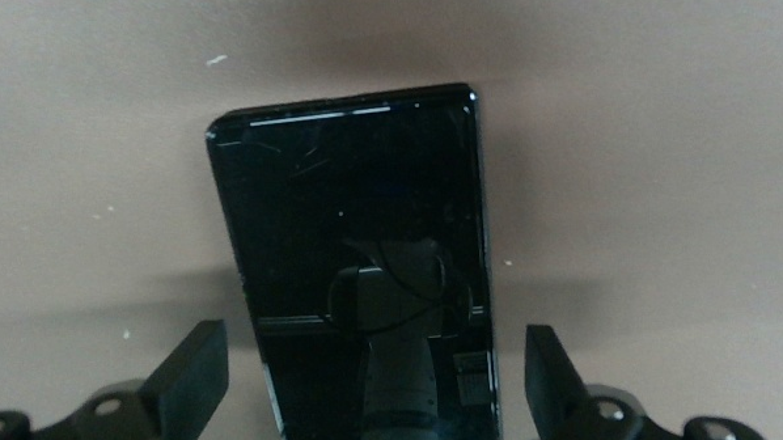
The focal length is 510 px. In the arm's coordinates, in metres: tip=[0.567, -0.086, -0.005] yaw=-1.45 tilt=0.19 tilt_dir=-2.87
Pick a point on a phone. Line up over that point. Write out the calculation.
Phone: at (351, 195)
Going straight down, the gripper lands at: (381, 335)
Error right in the picture ≈ -0.005 m
Error up in the picture ≈ 0.055 m
Picture right, in the arm's axes = (cos(yaw), sin(yaw)) = (cos(-1.45), sin(-1.45)) = (0.121, -0.993)
Picture up, in the arm's axes = (-sin(yaw), cos(yaw)) = (0.993, 0.121)
Move = error right × picture right + error up × picture up = -0.005 × (0.121, -0.993) + 0.055 × (0.993, 0.121) = (0.054, 0.012) m
New position = tip + move = (0.567, -0.086) + (0.054, 0.012) = (0.621, -0.074) m
Distance to move = √(0.054² + 0.012²) = 0.055 m
Lined up before moving (within 0.02 m)? 0.055 ≥ 0.02, so no
